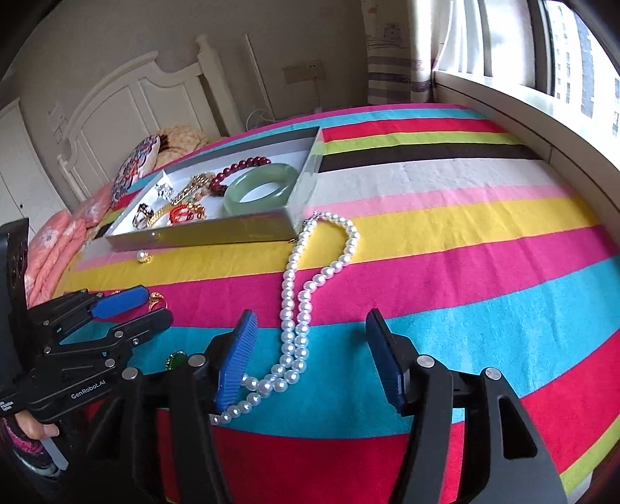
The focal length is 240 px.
Input: camera to the point at (173,357) distance pls
Report lengths in cm. Spell it out.
Output: fourteen centimetres
Input: Is the point at (230,187) less than 12 centimetres from the camera?
Output: no
Input: I'd like the distance from the camera to the point at (224,262). Report lengths in cm. Spell it out.
Output: nineteen centimetres
